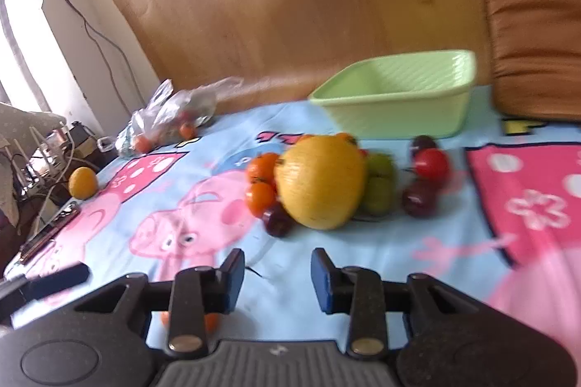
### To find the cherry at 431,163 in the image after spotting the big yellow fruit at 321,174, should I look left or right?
Right

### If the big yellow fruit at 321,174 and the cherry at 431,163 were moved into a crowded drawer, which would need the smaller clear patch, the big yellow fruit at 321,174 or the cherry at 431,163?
The cherry

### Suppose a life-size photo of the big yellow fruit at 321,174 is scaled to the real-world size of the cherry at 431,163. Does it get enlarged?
No

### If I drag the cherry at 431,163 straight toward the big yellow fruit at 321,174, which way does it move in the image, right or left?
Left

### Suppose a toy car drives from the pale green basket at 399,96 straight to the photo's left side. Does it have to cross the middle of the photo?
Yes

